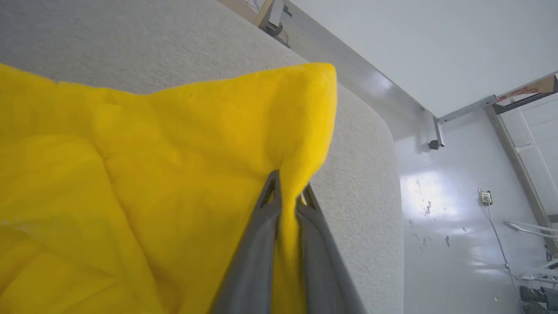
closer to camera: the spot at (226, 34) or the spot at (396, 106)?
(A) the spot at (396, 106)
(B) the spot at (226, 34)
(B) the spot at (226, 34)
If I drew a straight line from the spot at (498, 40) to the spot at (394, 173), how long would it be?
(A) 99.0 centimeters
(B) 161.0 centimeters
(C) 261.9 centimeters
(A) 99.0 centimeters
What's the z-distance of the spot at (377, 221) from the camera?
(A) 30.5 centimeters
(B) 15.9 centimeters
(A) 30.5 centimeters
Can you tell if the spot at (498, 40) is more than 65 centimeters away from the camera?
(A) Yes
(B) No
(A) Yes
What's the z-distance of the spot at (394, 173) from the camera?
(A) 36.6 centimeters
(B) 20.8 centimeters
(A) 36.6 centimeters
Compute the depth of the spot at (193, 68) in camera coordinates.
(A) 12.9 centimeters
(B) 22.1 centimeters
(B) 22.1 centimeters
